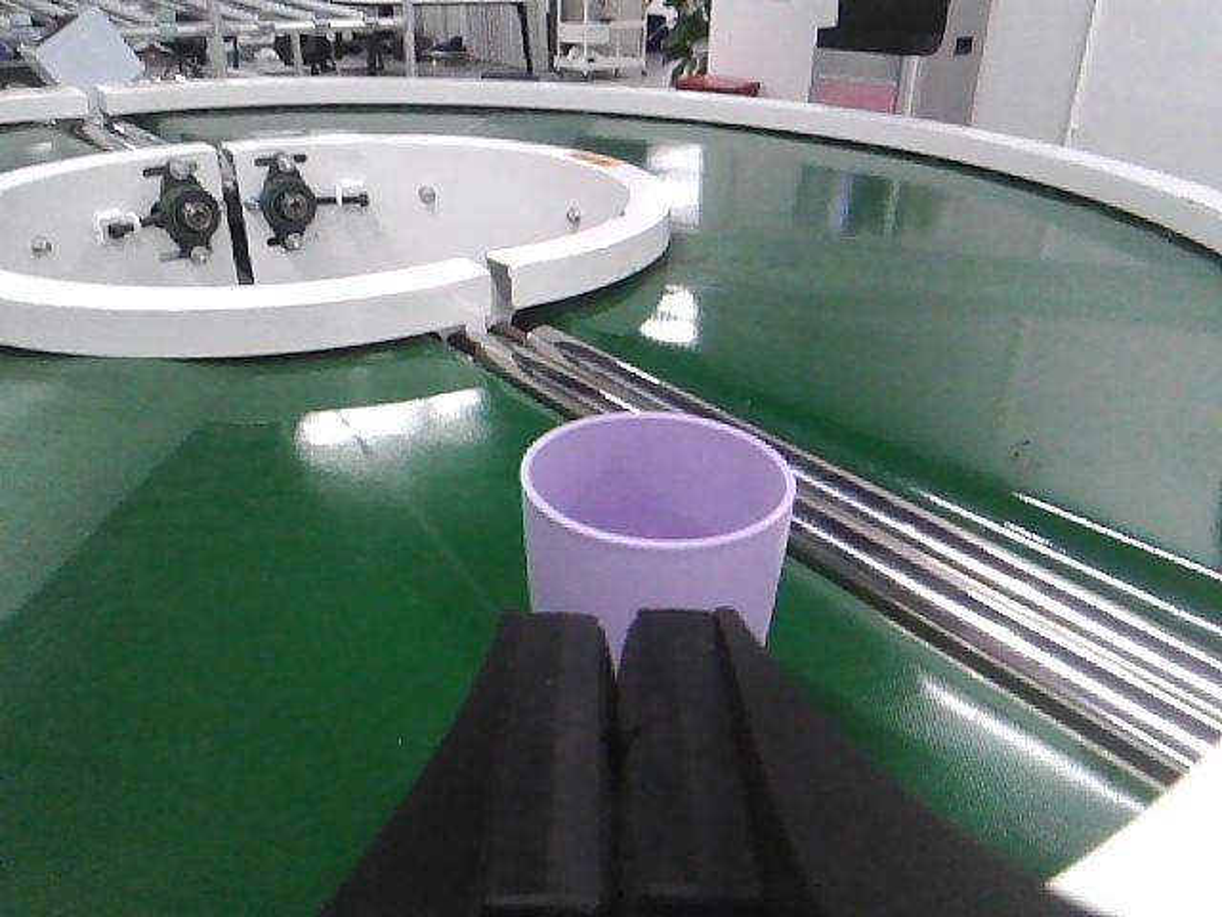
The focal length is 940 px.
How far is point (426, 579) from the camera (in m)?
0.390
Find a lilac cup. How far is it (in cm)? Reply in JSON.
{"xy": [652, 511], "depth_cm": 30.9}
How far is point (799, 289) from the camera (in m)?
0.747
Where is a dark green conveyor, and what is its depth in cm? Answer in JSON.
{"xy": [260, 554], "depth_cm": 40.3}
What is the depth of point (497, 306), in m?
0.663
